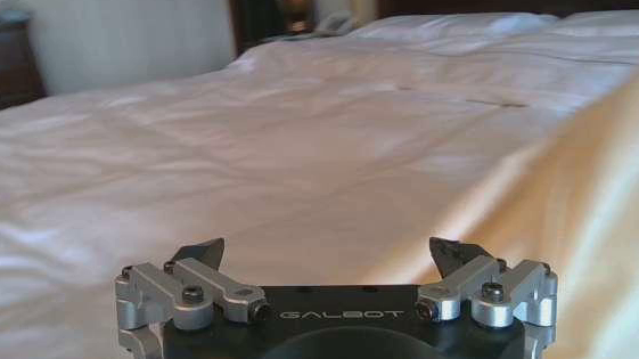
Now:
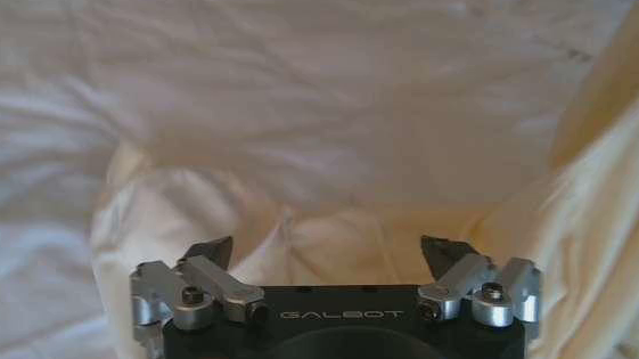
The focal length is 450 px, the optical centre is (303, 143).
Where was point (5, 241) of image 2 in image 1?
out of view
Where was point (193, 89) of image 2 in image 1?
[140, 208]
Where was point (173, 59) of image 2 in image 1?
[114, 183]
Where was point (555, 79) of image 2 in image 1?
[499, 128]
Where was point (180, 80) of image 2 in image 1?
[124, 201]
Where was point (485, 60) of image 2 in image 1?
[430, 126]
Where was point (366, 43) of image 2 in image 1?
[311, 133]
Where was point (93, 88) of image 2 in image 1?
[24, 228]
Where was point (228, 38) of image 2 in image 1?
[169, 153]
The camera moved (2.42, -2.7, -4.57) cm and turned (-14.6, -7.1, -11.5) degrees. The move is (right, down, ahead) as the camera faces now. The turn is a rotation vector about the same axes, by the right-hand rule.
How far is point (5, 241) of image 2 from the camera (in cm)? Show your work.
Same point in image 1: out of view, so can't triangulate
Depth ≈ 41.6 cm
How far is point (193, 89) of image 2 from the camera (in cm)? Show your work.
Same point in image 1: (140, 208)
Lens distortion: small
Corrected for the turn = (140, 208) rotated by (14.6, 7.1, 11.5) degrees = (202, 66)
Disparity in y = 66 − 89 = -23 px
Pixels from centre = 66 − 143 = -77 px
Depth = (focal length × move down − pixels from centre × move ahead) / disparity = (450 × (-2.7) − (-77) × (-4.57)) / (-23) = (-1215 − 351.89) / (-23) = -1566.89 / (-23) = 68.1 cm
